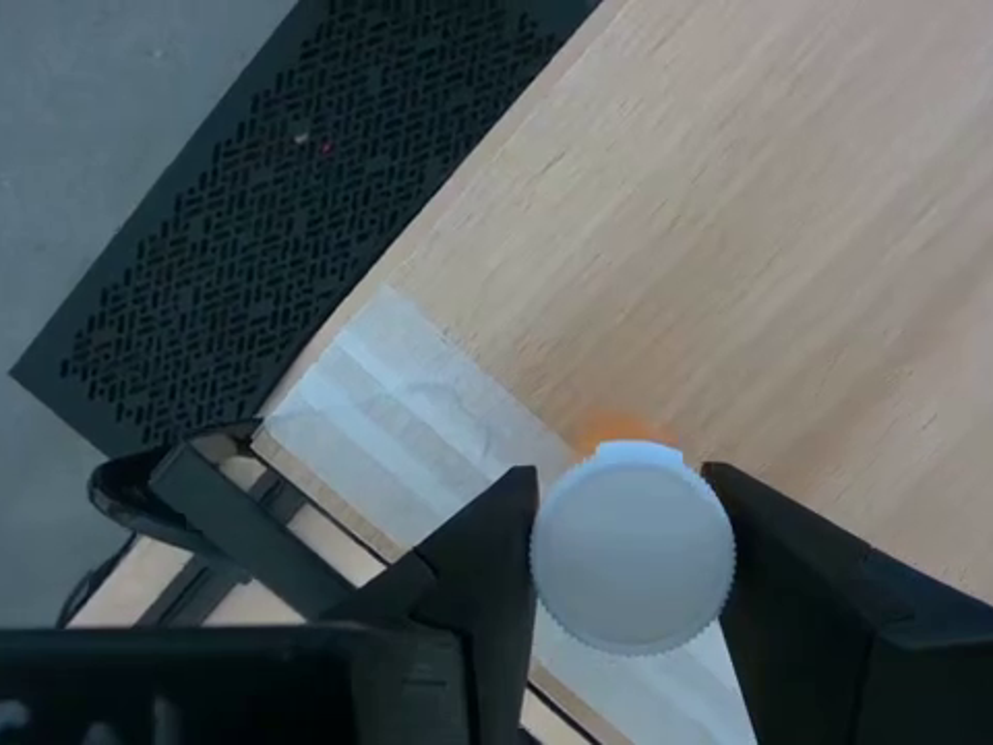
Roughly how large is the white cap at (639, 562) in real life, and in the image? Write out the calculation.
True size ≈ 2.5 cm
Edges: (567, 475), (698, 632)
Size in pixels = √((698 - 567)² + (632 - 475)²) = 204 px
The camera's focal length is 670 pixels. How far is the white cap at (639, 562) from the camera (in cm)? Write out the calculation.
Depth = focal length × true size / size in pixels = 670 × 2.5 / 204 = 8.2 cm
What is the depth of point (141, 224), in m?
0.57
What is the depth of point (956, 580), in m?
0.15
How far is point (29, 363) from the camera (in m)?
0.58
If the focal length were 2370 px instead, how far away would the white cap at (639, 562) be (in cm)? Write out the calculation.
Depth = focal length × true size / size in pixels = 2370 × 2.5 / 204 = 29.0 cm
